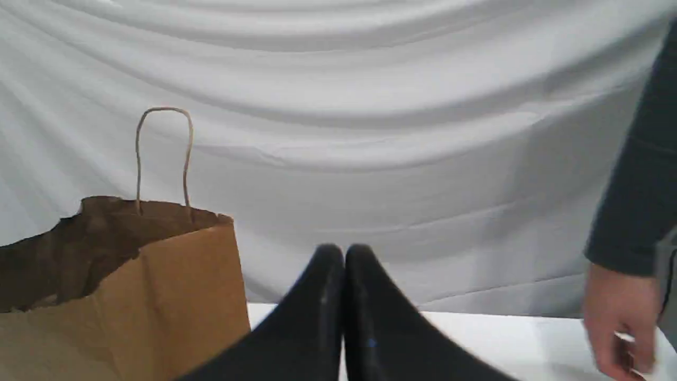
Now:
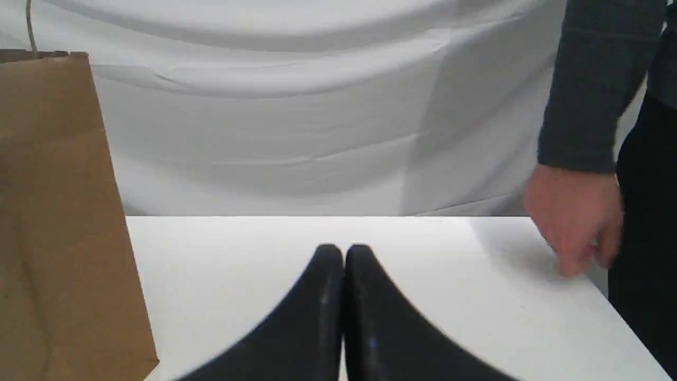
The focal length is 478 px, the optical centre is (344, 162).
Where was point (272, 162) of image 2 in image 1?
[364, 232]
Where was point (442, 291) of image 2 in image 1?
out of view
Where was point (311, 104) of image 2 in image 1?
[403, 177]
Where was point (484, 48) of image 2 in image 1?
[581, 119]
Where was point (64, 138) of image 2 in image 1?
[213, 291]
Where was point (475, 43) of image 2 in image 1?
[571, 115]
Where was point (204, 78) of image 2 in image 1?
[304, 156]
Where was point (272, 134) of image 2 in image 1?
[365, 206]
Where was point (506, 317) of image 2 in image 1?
out of view
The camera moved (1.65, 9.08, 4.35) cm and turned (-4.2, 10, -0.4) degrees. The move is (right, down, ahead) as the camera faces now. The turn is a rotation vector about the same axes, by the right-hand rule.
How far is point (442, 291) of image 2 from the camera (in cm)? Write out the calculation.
In image 1: out of view, so can't triangulate
Depth: about 55.0 cm
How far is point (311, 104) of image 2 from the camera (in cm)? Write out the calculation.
In image 1: (403, 177)
Lens distortion: small
Corrected for the turn = (403, 177) rotated by (4.2, -10, 0.4) degrees = (319, 142)
Parallax in y = 142 - 104 = 38 px
Pixels from centre = 142 - 162 = -20 px
Depth = (focal length * move down - pixels from centre * move ahead) / parallax = (478 * 9.08 - (-20) * 4.35) / 38 = (4340.24 - (-87)) / 38 = 4427.24 / 38 = 116.5 cm
